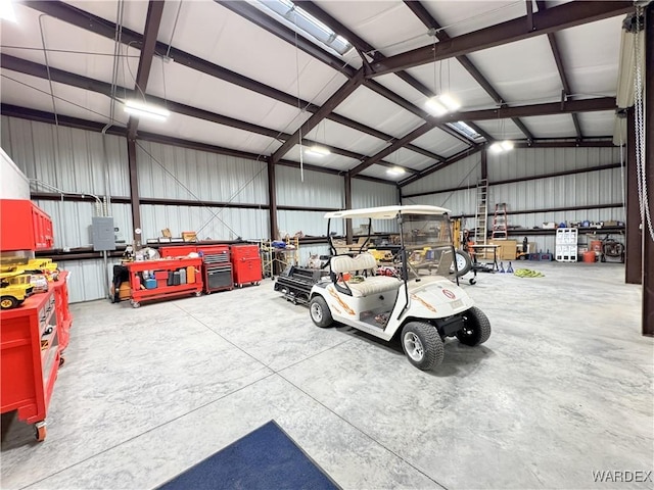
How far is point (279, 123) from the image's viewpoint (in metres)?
8.10

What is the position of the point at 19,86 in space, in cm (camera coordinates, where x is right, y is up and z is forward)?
(-624, 323, 522)

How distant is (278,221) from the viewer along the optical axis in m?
10.6

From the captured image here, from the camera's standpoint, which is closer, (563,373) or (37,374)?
(37,374)

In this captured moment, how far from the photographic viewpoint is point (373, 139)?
10.4 m

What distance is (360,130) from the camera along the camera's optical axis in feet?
30.5

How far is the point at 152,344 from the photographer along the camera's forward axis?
12.4 ft

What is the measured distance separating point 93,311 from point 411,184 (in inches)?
614

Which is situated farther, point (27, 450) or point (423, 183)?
point (423, 183)

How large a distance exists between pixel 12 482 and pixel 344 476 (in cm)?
212

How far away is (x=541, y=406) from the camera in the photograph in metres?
2.18

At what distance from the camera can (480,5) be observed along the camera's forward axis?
441cm

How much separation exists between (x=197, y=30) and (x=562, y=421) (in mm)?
7348

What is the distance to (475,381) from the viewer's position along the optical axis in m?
2.56

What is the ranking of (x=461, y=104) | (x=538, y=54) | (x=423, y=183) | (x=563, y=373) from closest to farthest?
(x=563, y=373), (x=538, y=54), (x=461, y=104), (x=423, y=183)

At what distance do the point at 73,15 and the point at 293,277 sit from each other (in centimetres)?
581

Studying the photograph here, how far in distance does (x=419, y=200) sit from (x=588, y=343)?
510 inches

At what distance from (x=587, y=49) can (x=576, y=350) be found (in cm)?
589

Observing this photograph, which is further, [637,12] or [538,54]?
[538,54]

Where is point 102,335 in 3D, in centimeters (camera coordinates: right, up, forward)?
(-364, -147, 417)

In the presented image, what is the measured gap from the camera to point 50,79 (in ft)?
16.2

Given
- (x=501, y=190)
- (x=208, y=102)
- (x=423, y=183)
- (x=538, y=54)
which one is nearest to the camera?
(x=538, y=54)

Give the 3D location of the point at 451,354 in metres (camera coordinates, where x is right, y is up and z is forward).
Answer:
(1.51, -1.34, 3.13)
